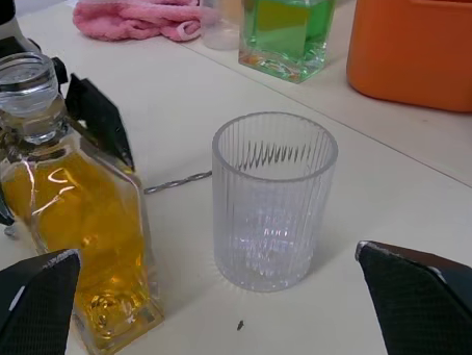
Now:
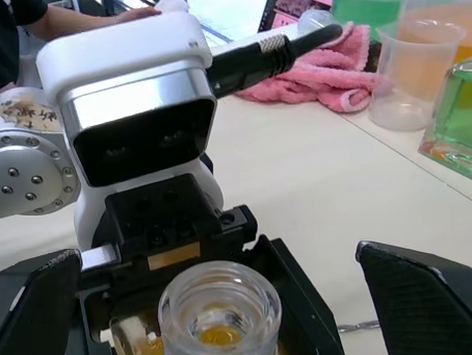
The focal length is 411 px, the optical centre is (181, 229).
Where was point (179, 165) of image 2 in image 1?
[2, 24]
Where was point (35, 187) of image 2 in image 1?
out of view
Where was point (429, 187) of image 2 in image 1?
[248, 87]
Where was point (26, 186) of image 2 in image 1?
out of view
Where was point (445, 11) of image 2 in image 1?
out of view
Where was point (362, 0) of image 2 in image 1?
out of view
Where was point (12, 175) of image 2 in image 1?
out of view
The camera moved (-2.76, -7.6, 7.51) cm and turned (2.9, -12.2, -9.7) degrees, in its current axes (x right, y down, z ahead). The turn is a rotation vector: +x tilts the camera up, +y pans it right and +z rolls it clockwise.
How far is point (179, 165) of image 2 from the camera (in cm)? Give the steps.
Same point in image 1: (2, 24)
Lens distortion: small
Without the rotation = (2, 24) rotated by (-2.9, 12.2, 9.7) degrees = (133, 42)
Parallax in y = 42 - 165 = -123 px
Pixels from centre = 42 - 229 = -187 px
Depth = (focal length * move down - pixels from centre * move ahead) / parallax = (411 * (-7.6) - (-187) * 7.51) / (-123) = (-3123.6 - (-1404.37)) / (-123) = -1719.23 / (-123) = 14.0 cm
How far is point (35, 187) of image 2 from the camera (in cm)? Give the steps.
Same point in image 1: out of view, so can't triangulate
Depth by eye: about 20.7 cm
